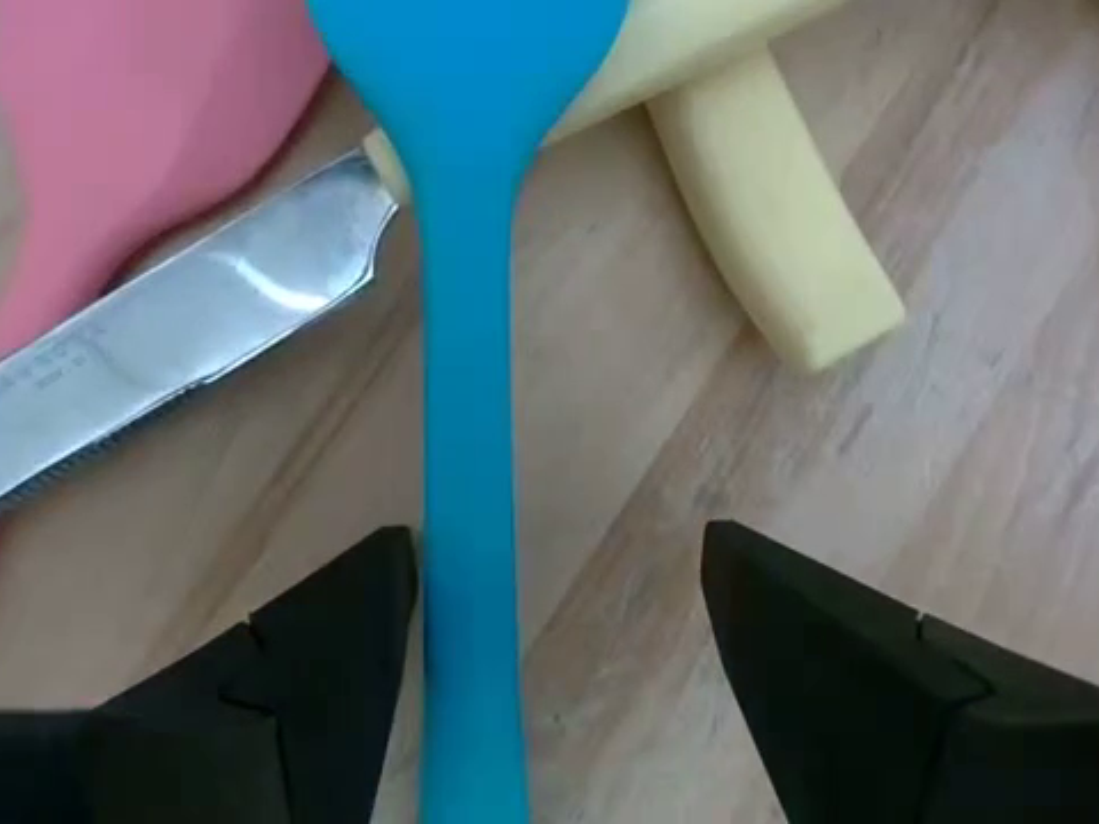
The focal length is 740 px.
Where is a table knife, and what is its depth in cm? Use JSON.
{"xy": [85, 376], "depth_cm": 7.8}
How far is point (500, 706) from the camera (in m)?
0.075
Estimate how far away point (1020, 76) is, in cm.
10.0
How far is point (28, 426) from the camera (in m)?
0.077
